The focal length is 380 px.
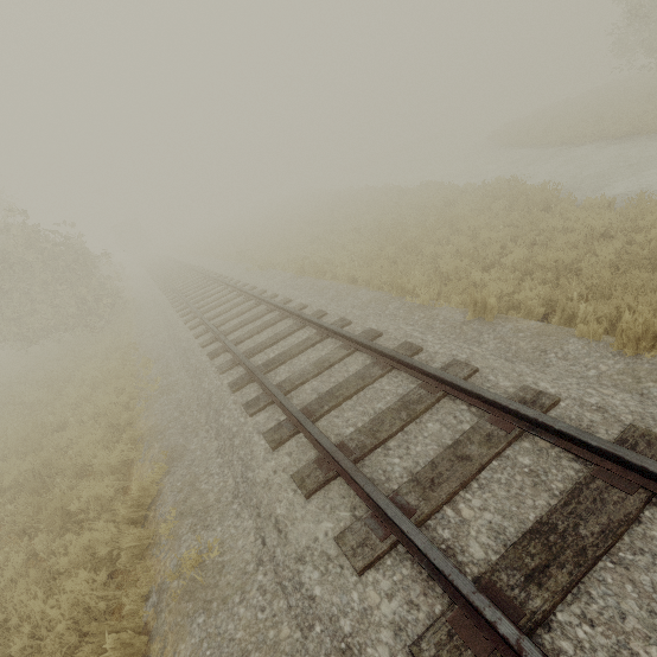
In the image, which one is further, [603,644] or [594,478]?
[594,478]

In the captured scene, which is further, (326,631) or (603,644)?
(326,631)

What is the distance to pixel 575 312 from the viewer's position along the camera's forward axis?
578 cm

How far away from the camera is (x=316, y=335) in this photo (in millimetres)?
7147

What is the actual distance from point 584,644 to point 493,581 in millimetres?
519

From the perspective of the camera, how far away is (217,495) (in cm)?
456

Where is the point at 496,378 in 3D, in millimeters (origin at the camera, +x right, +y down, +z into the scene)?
(1928, 574, 4380)

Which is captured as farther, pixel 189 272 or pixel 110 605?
pixel 189 272

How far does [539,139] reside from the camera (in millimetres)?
21814

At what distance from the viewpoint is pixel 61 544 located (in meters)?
5.22

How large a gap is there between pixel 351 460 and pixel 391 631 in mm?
1564

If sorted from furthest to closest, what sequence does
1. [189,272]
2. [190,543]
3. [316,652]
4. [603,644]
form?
[189,272] > [190,543] > [316,652] > [603,644]

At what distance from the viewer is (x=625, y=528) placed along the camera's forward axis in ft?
8.40

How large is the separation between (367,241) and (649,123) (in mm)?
12152

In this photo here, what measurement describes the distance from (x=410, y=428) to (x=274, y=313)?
19.1 feet

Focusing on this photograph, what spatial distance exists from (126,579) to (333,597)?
10.1 ft

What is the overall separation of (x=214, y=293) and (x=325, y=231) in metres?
7.14

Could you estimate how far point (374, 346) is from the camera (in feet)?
18.3

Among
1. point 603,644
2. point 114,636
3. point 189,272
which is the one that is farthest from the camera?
point 189,272

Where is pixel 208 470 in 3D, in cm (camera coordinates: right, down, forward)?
(-159, 187, 504)

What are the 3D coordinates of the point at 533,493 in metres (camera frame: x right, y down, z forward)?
(1.62, 1.31, 3.04)

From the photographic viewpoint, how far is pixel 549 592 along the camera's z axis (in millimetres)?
2390
